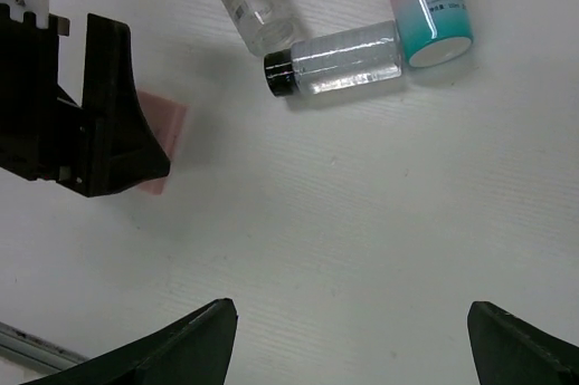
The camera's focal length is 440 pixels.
What is the maximum extent of the black cap @ (281,74), in inches? Just the number.
Answer:
1.1
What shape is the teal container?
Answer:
It is roughly cylindrical with a round end.
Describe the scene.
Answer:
A pale, lightly marked surface holds a few small containers near the top edge, including clear ones and a teal one with a whitish end. A flat pink item lies at the left, partly hidden by a black mechanical part. Two dark gripper fingers reach in from the bottom corners.
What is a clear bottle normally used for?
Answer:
Holding liquids.
Edge to edge, how wide is the black cap @ (281,74), in inches? Just the number.
Answer:
0.7
From where this photo was taken, how far away is the object @ (165,116), in inches? Just the number.
Answer:
13.3
